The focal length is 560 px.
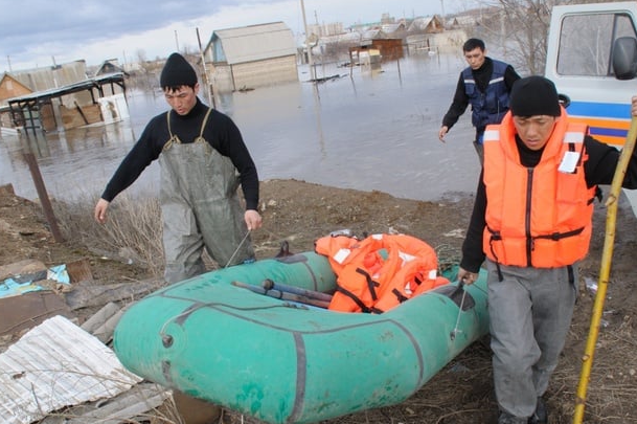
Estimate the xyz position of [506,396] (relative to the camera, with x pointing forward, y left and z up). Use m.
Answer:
(2.69, -0.91, -0.89)

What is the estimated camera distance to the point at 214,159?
379cm

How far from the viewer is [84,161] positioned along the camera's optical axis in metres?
18.5

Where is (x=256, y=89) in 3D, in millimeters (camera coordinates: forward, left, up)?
(43177, 4651, 9253)

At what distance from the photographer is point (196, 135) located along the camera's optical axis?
12.3 feet

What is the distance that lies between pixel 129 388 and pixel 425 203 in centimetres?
539

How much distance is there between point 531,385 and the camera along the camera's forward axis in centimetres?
267

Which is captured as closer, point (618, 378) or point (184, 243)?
point (618, 378)

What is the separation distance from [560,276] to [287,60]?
168 ft

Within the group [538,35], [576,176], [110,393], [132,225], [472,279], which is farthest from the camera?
[538,35]

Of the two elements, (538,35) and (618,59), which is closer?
(618,59)

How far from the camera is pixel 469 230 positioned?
9.57ft

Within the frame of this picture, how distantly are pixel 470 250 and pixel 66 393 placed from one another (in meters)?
2.51

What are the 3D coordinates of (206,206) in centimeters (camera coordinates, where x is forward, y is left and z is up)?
(387, 76, 3)

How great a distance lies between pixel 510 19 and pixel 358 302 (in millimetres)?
11279

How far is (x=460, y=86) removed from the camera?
579 cm

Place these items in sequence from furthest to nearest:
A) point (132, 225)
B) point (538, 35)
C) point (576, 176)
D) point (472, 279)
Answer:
point (538, 35)
point (132, 225)
point (472, 279)
point (576, 176)

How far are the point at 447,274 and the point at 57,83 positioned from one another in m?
49.3

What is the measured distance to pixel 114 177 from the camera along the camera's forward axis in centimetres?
392

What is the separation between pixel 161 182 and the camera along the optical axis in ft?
12.8

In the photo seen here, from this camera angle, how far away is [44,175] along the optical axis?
17.0 metres

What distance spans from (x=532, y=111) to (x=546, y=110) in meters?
0.06
